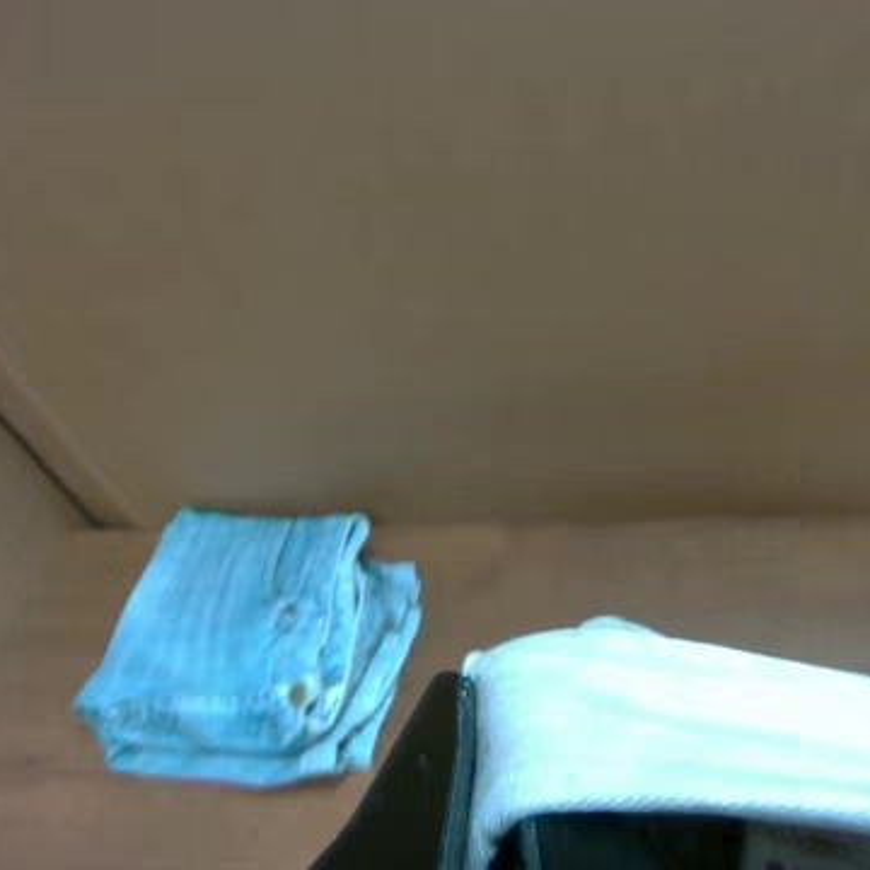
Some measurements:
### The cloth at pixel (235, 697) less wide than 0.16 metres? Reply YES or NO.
NO.

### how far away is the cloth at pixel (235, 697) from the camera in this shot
662 millimetres.

